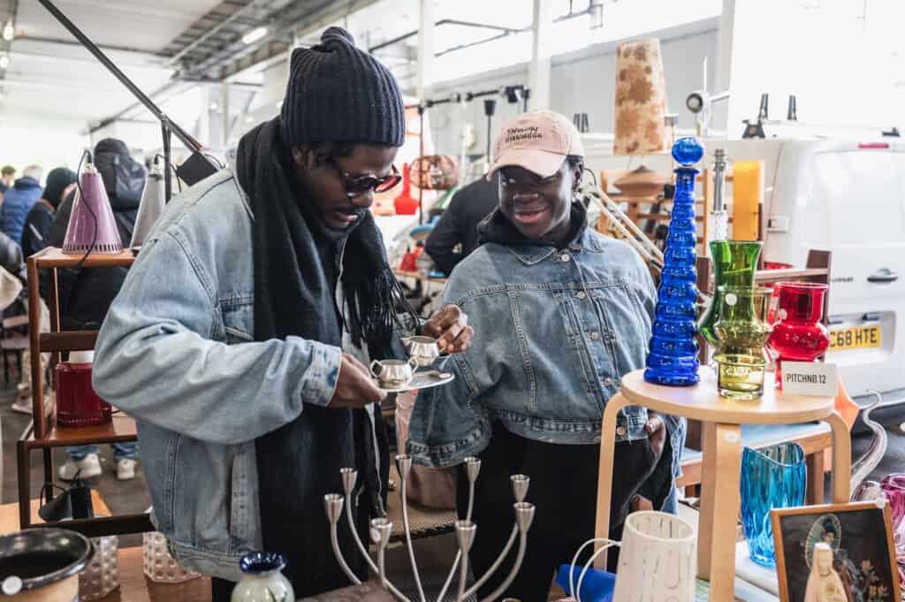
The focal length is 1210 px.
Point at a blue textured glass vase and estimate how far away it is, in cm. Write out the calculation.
Pixel: (677, 283)
Endpoints: (670, 385), (688, 138)
Size in the image = √((688 − 670)² + (385 − 138)²) = 248 px
Real size ≈ 41.8 cm
Distance = focal length × real size / size in the image = 1210 × 41.8 / 248 = 203.9 cm
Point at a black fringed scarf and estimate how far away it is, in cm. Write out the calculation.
Pixel: (312, 317)
Endpoints: (276, 118), (327, 590)
Size in the image = √((327 − 276)² + (590 − 118)²) = 475 px
Real size ≈ 77.7 cm
Distance = focal length × real size / size in the image = 1210 × 77.7 / 475 = 197.9 cm
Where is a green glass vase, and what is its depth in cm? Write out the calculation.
Pixel: (742, 341)
Endpoints: (740, 399), (745, 286)
Size in the image = √((745 − 740)² + (399 − 286)²) = 113 px
Real size ≈ 18.0 cm
Distance = focal length × real size / size in the image = 1210 × 18.0 / 113 = 192.7 cm
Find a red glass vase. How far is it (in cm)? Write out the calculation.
Pixel: (798, 323)
Endpoints: (780, 386), (803, 283)
Size in the image = √((803 − 780)² + (386 − 283)²) = 106 px
Real size ≈ 17.5 cm
Distance = focal length × real size / size in the image = 1210 × 17.5 / 106 = 199.8 cm
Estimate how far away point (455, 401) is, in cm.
243.3
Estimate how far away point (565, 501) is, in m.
2.367
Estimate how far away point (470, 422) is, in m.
2.436
